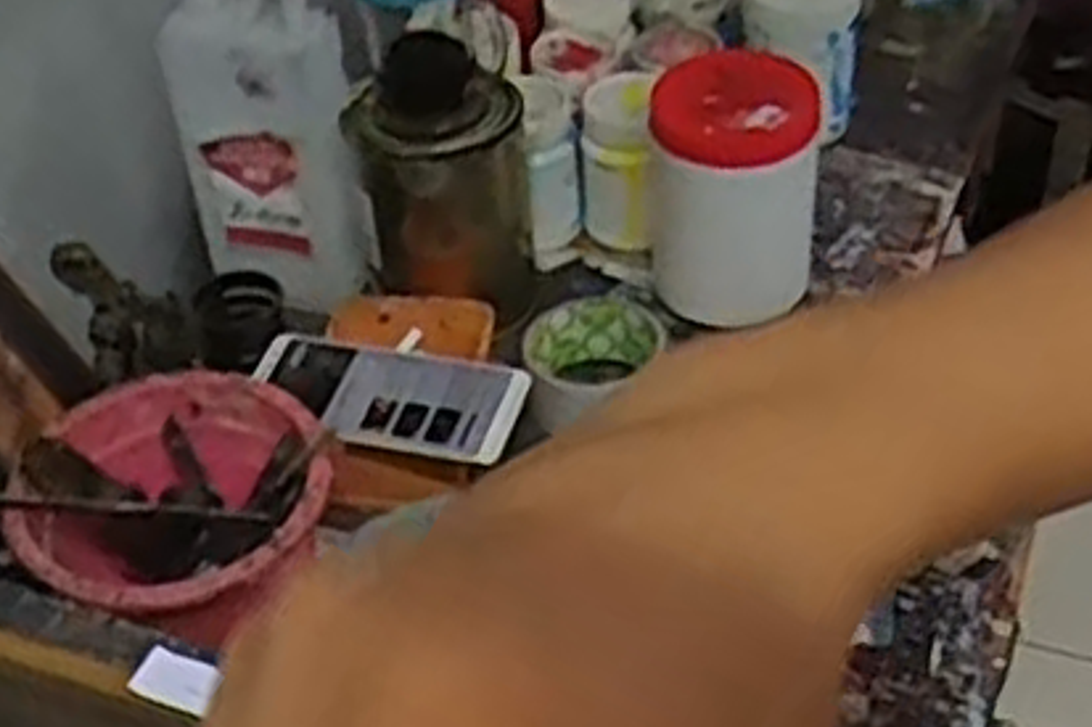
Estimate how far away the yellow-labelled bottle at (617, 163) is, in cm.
105.3
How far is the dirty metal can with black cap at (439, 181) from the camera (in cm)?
98.8
